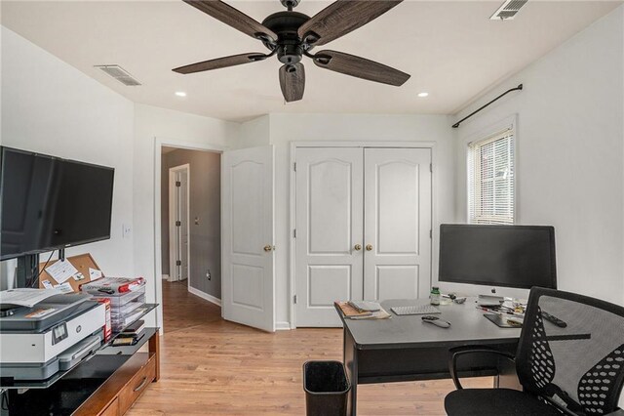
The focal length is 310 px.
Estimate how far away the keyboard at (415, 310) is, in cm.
194.5
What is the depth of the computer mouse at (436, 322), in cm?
175.4
